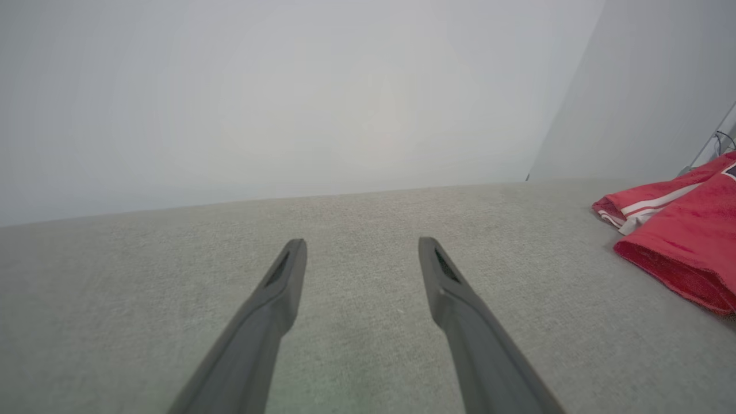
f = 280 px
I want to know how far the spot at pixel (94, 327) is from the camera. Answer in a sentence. In this image, the depth of the spot at pixel (94, 327) is roughly 6.8 in.
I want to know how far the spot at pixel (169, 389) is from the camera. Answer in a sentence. In this image, the depth of the spot at pixel (169, 389) is roughly 5.8 in.
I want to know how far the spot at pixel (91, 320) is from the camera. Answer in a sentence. In this image, the depth of the spot at pixel (91, 320) is roughly 7.0 in.
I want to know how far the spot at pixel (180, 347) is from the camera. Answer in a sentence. In this image, the depth of the spot at pixel (180, 347) is roughly 6.5 in.
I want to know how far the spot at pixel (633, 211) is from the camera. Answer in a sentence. In this image, the depth of the spot at pixel (633, 211) is roughly 12.2 in.
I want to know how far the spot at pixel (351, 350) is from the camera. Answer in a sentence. In this image, the depth of the spot at pixel (351, 350) is roughly 6.6 in.
